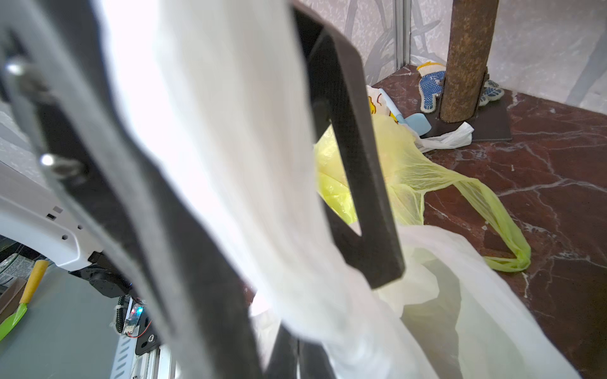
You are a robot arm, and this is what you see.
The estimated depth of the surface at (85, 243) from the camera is 29 cm.
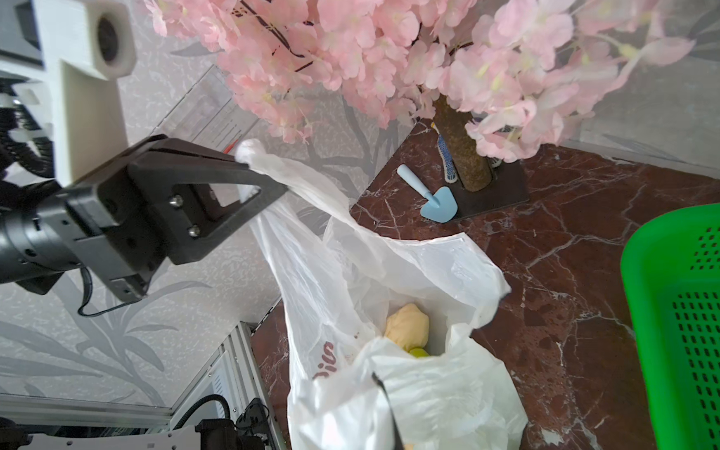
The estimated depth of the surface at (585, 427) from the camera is 31 cm.
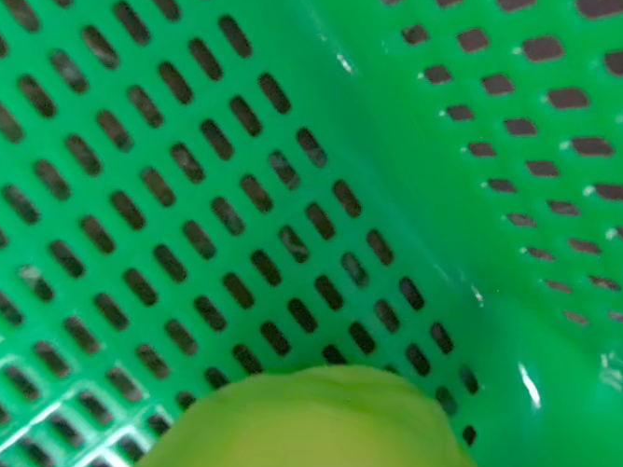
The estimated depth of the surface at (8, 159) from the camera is 11 cm.
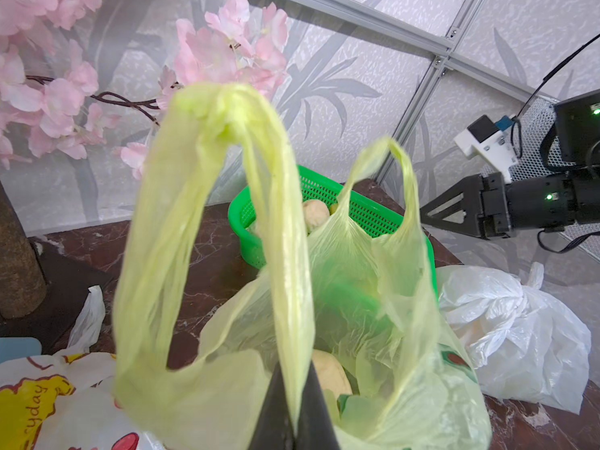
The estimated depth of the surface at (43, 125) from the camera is 20 cm.
